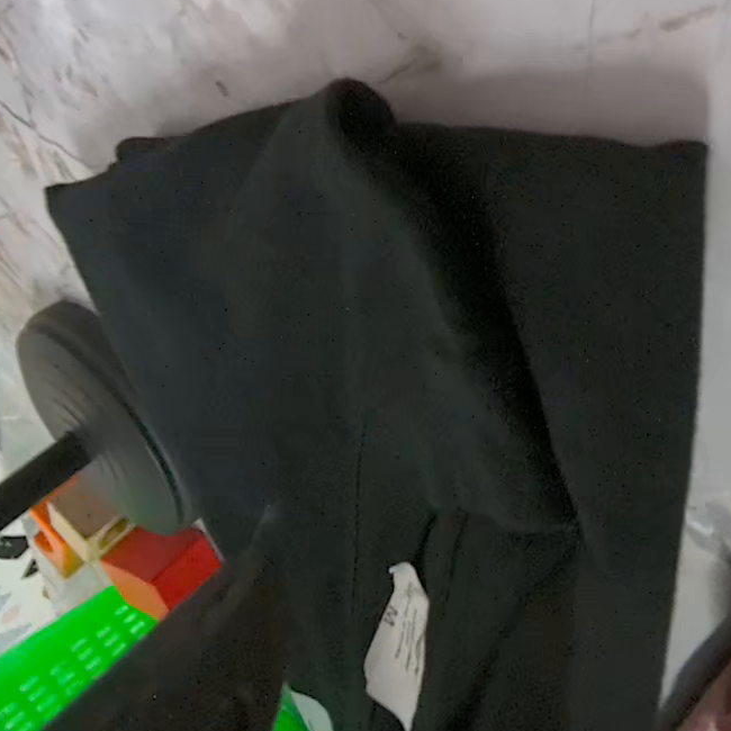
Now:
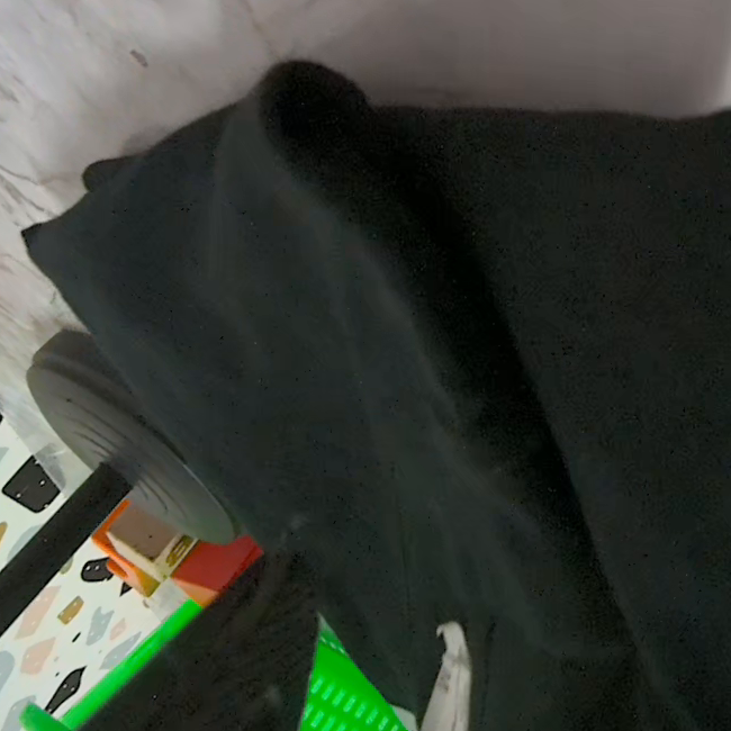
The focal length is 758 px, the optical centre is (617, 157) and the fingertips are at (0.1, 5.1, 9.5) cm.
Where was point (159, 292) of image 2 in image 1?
[167, 259]
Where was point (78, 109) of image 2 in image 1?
[150, 113]
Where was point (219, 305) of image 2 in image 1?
[220, 278]
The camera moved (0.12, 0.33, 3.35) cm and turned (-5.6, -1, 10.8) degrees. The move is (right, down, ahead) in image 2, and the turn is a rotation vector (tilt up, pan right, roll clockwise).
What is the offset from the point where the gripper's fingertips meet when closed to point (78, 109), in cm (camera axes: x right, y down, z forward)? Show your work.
In image 1: (150, 113)
Lens distortion: small
Without the rotation = (150, 113) rotated by (5.6, 1, -10.8) degrees = (159, 126)
Disparity in x = 159 − 78 = 81 px
Pixels from centre = 159 − 617 = -458 px
Depth = (focal length × move right − pixels from centre × move ahead) ÷ disparity = (758 × 0.12 − (-458) × 3.35) ÷ 81 = (90.96 − (-1534.3)) ÷ 81 = 1625.26 ÷ 81 = 20.1 cm
Right of the camera = (x − centre x) × depth ÷ focal length = (78 − 617) × 20.1 ÷ 758 = -14.3 cm
Down from the camera = (y − centre y) × depth ÷ focal length = (109 − 157) × 20.1 ÷ 758 = -1.3 cm
Offset = (right, down, depth) − fingertips = (-14.3, -1.3, 20.1) − (0.1, 5.1, 9.5) = (-14.4, -6.4, 10.6) cm
Is that point where the fingertips would close? no
